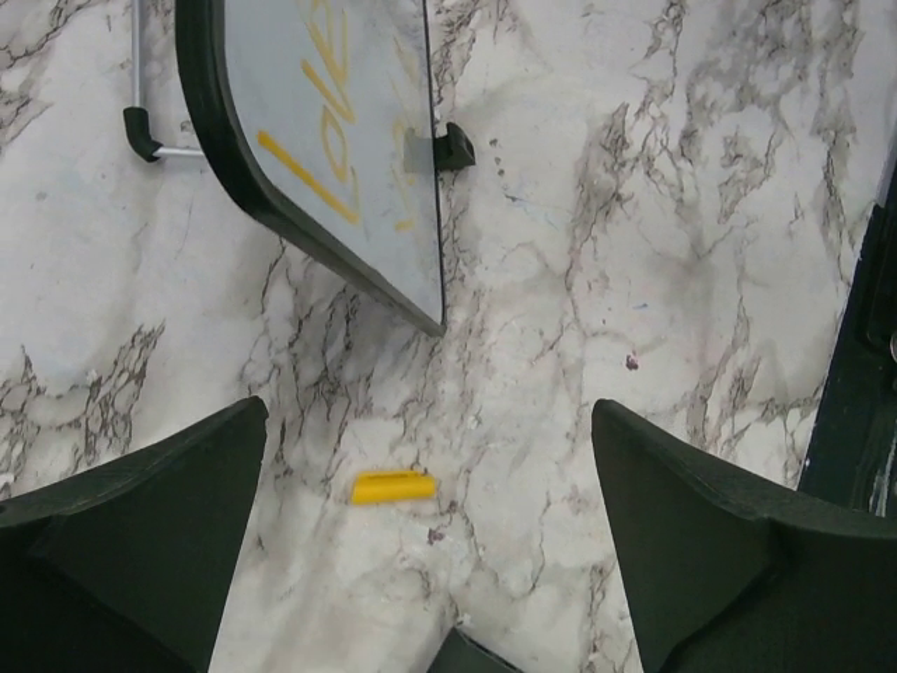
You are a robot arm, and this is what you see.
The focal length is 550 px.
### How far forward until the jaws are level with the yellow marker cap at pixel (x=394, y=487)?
About 1.5 in.

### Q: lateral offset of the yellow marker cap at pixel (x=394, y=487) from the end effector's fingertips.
0.9 in to the left.

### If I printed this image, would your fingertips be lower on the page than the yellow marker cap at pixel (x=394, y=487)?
No.

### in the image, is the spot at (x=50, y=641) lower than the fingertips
Yes.

